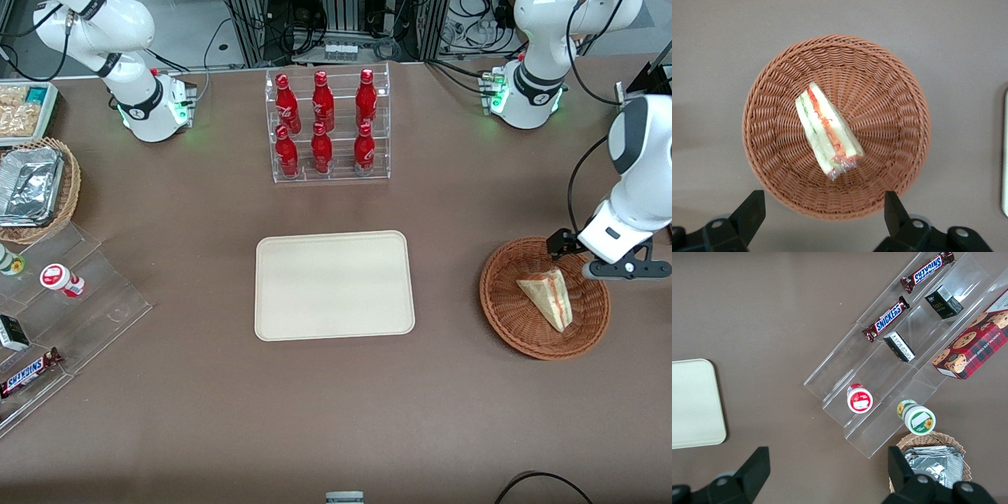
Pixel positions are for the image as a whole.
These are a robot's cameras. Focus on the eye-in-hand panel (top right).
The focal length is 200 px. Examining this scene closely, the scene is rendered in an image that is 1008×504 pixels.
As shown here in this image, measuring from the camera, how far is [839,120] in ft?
0.903

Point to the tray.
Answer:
(1005, 152)

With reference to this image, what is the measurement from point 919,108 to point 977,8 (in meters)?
0.202

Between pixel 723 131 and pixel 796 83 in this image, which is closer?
pixel 796 83

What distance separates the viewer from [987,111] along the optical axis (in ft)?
1.174

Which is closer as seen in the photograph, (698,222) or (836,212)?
(836,212)

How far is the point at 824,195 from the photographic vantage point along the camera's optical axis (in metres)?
0.366

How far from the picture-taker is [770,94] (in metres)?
0.334

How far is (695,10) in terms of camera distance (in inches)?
13.66

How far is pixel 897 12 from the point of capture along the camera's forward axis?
338 millimetres

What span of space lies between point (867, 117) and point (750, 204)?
255 mm

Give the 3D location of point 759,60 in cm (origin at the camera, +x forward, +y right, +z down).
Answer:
(35.7, -14.4, -12.0)

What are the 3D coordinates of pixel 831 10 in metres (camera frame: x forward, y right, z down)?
(0.341, -0.016, -0.200)

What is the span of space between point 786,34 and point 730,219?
0.320m

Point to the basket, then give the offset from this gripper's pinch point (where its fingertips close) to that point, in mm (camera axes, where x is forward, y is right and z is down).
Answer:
[892, 94], offset (177, 98, -109)

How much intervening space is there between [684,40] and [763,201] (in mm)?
365

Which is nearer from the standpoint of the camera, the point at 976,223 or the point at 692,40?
the point at 692,40

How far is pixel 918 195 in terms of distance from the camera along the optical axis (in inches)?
15.18

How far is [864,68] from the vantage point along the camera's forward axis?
33.6 centimetres
